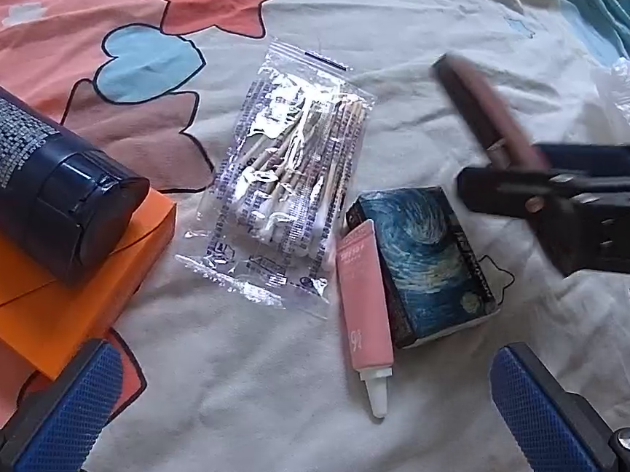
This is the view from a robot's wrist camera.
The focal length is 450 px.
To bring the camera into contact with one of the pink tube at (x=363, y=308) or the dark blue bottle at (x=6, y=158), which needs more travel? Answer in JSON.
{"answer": "the pink tube"}
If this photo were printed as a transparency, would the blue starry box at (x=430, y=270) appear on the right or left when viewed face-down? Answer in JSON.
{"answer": "left"}
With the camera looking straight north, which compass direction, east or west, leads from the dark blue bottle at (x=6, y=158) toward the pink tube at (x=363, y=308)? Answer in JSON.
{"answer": "east"}
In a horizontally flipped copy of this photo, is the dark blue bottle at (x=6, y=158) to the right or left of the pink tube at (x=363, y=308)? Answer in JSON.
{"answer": "right"}
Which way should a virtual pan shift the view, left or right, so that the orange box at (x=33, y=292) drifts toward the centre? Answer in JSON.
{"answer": "left"}
